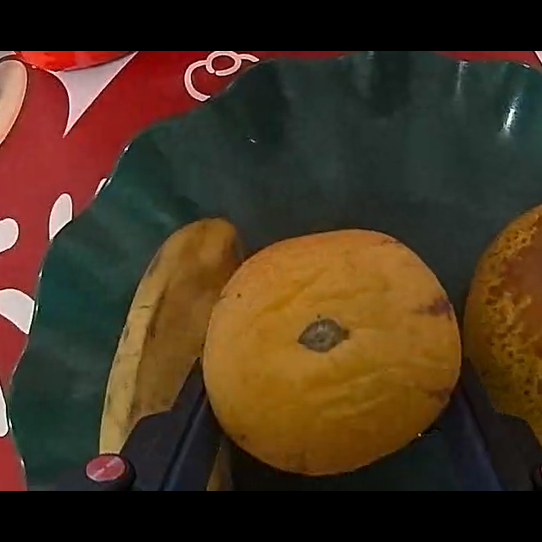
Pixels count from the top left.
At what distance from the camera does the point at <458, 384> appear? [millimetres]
~99 mm
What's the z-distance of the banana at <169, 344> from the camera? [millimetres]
~127 mm
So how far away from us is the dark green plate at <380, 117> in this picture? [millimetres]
~157 mm
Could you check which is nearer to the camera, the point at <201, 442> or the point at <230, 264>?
the point at <201, 442>
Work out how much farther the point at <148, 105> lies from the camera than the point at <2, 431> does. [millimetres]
~34 mm
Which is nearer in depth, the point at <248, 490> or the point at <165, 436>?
the point at <165, 436>
